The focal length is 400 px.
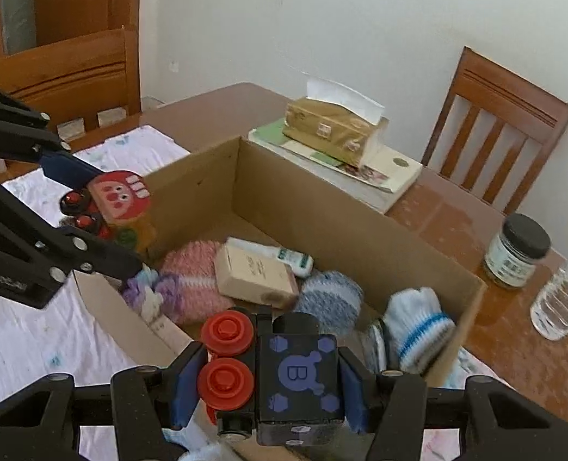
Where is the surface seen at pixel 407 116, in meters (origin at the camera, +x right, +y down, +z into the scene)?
(0.421, -0.395, 1.308)

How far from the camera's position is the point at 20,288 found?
0.125 m

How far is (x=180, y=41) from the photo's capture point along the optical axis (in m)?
1.836

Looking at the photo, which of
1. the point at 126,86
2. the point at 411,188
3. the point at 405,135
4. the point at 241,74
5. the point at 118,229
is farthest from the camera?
the point at 241,74

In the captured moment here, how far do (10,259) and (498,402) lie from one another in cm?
15.4

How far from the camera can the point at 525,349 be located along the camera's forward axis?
40.0 centimetres

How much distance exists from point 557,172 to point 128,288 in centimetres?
123.4

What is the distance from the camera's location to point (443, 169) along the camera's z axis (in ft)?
4.071

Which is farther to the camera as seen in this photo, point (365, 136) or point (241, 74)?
point (241, 74)

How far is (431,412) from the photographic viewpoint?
0.082m

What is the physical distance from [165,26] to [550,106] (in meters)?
1.779

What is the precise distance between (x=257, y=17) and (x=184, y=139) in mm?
1168

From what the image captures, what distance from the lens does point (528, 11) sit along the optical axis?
88.7 cm

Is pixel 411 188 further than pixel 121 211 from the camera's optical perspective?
Yes

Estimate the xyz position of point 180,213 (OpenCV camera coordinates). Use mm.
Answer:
(-105, -18, 403)

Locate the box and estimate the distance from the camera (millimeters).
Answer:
(338,202), 376 millimeters

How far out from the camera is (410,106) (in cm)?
128.5

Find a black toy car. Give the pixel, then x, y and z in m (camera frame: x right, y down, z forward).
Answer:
[284,376], at (0.000, 0.045, 0.121)

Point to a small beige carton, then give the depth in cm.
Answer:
(254, 279), 35.3 cm

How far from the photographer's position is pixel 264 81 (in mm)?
1633
